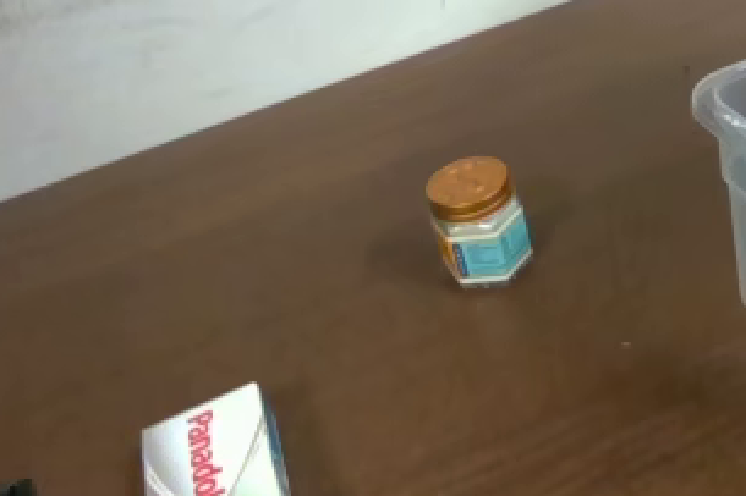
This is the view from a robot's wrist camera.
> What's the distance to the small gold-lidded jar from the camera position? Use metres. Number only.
0.360
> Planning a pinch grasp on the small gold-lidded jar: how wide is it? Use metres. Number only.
0.040
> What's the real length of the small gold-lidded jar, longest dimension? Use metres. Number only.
0.062
